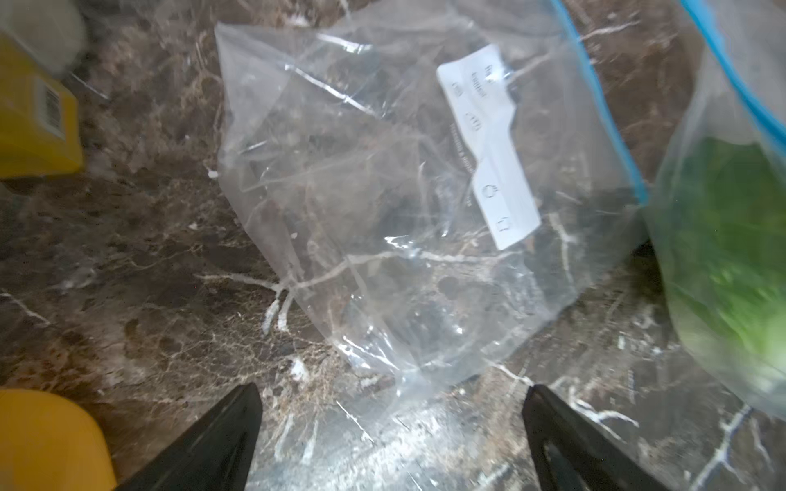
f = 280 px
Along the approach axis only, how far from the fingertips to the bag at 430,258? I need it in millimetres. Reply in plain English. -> Ignoring sideways offset, the bag at 430,258 is ahead of the fingertips along the approach axis by 114mm.
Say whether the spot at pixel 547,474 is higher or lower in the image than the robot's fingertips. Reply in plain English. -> The spot at pixel 547,474 is lower in the image.
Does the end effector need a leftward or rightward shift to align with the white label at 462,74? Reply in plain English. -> Relative to the gripper, the white label at 462,74 is on the right.
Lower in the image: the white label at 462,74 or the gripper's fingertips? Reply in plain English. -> In the image, the gripper's fingertips appear lower than the white label at 462,74.
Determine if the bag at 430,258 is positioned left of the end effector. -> no
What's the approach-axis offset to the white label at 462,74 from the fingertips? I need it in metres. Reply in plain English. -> Counting only the direction the gripper points, the white label at 462,74 is ahead of the jaw tips by 0.201m.
